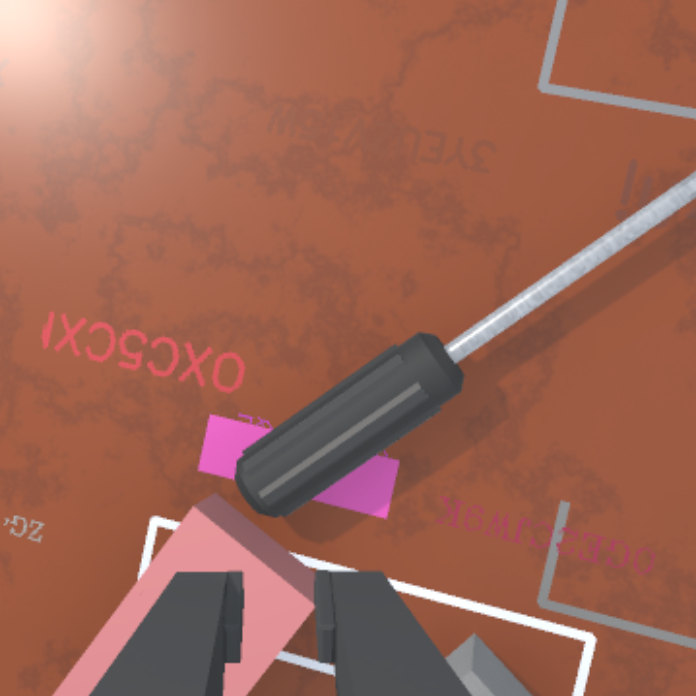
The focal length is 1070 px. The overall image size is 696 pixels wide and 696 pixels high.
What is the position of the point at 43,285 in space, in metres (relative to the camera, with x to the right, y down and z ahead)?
(-0.089, -0.018, 0.309)

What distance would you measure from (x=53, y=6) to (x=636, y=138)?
0.17m

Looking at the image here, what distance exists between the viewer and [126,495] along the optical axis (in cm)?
30.7

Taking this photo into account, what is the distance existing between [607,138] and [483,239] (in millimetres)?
41

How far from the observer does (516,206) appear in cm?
28.9

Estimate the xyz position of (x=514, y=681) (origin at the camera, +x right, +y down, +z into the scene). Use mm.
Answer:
(44, 89, 288)

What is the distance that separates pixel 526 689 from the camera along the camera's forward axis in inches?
11.49

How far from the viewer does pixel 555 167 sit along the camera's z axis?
28.7 centimetres

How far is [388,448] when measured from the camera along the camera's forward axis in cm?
29.6

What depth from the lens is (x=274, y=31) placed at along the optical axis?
297 millimetres

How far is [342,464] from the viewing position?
281mm

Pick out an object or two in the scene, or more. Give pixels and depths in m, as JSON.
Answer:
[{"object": "screwdriver", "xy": [411, 380], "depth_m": 0.274}]

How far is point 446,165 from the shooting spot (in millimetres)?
291
